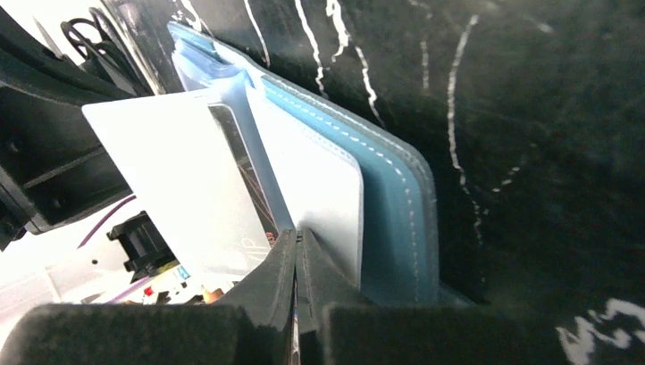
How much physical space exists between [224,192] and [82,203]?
0.084 meters

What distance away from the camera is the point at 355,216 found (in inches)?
3.55

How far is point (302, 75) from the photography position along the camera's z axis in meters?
0.096

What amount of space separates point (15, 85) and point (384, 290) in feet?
0.484

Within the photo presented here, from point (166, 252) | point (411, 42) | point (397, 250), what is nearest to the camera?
point (411, 42)

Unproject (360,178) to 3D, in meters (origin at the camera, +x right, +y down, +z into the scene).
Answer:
(0.008, -0.001, 0.081)

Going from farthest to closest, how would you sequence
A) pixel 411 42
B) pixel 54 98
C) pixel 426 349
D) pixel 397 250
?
pixel 54 98 > pixel 397 250 > pixel 411 42 > pixel 426 349

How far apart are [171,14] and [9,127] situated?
0.083 metres

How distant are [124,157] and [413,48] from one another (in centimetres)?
12.3

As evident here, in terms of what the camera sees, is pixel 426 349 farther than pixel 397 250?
No

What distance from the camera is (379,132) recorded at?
0.250ft

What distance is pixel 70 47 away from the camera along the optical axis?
45.4cm

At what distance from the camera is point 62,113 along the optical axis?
157 millimetres

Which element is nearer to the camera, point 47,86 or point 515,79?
point 515,79

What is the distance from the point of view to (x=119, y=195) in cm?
17.9

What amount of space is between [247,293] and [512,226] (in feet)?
0.176

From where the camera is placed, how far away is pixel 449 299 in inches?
3.60

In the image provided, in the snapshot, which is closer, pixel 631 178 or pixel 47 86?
pixel 631 178

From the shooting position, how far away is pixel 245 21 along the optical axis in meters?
0.107

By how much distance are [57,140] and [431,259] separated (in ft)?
0.538

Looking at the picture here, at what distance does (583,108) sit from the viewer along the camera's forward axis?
44 mm

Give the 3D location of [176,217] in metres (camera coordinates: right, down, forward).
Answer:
(-0.061, 0.015, 0.159)

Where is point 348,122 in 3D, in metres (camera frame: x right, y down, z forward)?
(0.005, -0.012, 0.082)
